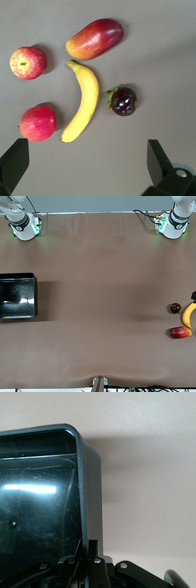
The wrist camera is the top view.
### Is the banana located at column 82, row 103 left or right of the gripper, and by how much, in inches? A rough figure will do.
Left by 1in

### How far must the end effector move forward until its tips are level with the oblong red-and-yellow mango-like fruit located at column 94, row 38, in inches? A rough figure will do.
9in

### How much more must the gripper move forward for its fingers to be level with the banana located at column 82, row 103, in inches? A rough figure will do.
11in

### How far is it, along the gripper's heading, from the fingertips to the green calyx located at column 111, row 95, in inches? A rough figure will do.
11in

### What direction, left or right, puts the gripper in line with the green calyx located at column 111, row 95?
Right

